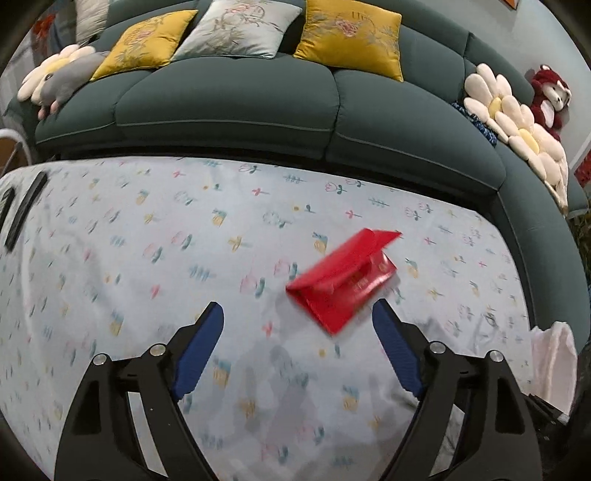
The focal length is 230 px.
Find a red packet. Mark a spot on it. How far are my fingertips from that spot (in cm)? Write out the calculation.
Where the fingertips would meet: pixel (296, 299), depth ~ 13.1 cm
Red packet: pixel (325, 301), depth ~ 17.5 cm
Forward = object depth - fingertip depth = 17.5 - 13.1 = 4.4 cm
Right of the fingertips ~ 2.3 cm
Down from the fingertips ~ 1.3 cm
Total distance = sqrt(forward**2 + right**2 + down**2) = sqrt(4.4**2 + 2.3**2 + 1.3**2) = 5.1 cm
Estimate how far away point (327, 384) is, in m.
0.14
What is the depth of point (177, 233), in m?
0.19
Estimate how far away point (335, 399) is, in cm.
13.8
